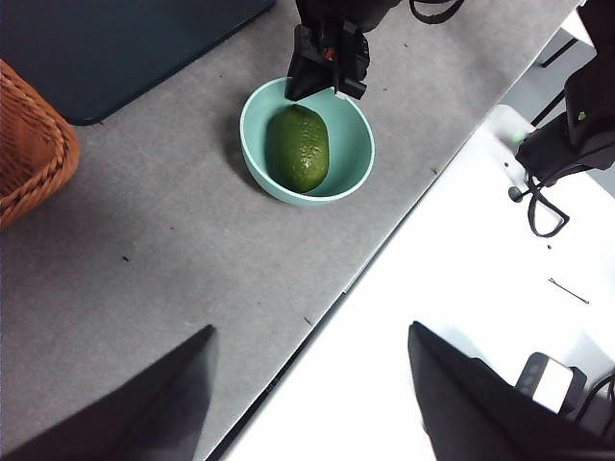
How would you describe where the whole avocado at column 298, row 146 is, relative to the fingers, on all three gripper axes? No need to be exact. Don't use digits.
One inch to the left, zero inches up, eleven inches forward
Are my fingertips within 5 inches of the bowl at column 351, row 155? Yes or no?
No
